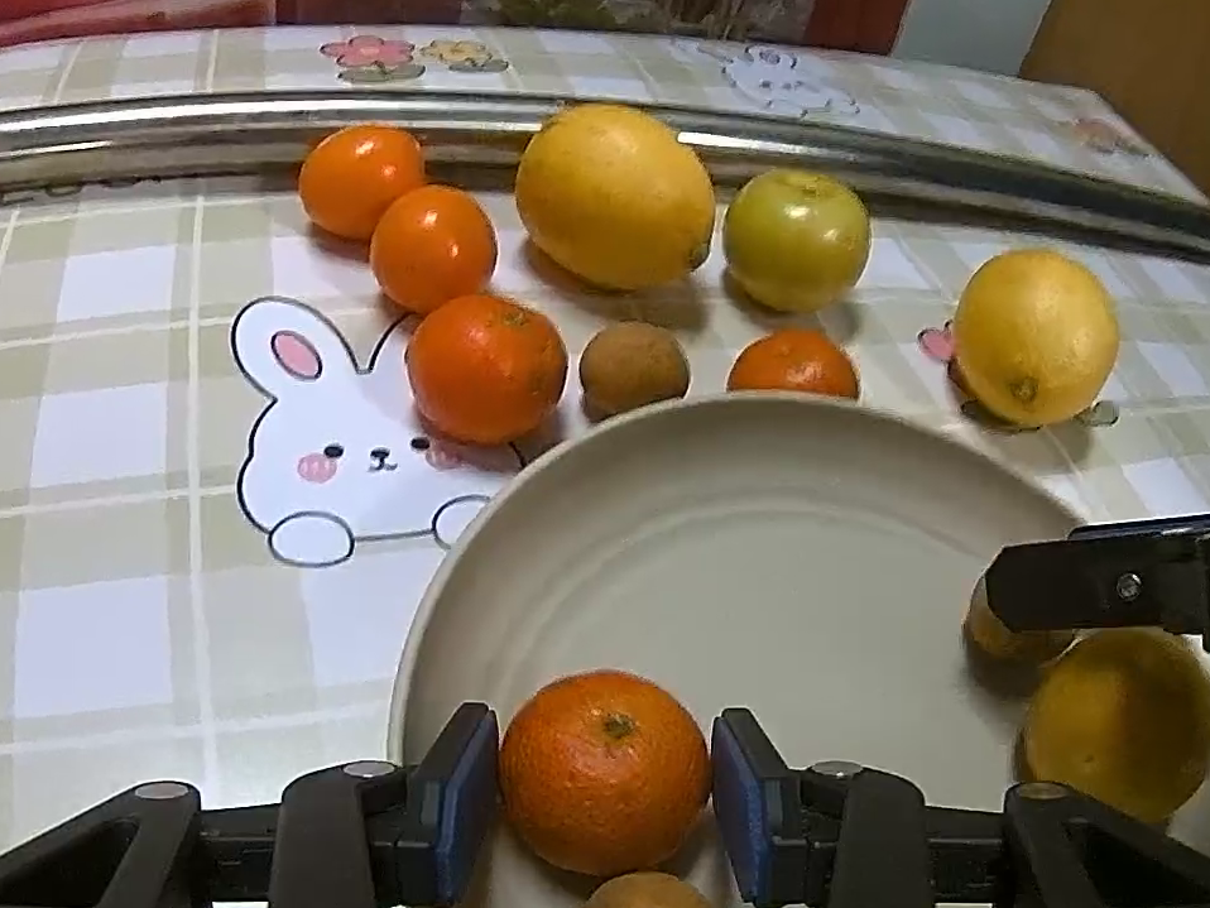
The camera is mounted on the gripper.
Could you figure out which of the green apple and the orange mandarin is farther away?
The green apple

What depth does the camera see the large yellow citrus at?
24.1 cm

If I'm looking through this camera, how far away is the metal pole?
25.9 cm

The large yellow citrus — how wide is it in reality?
5.9 cm

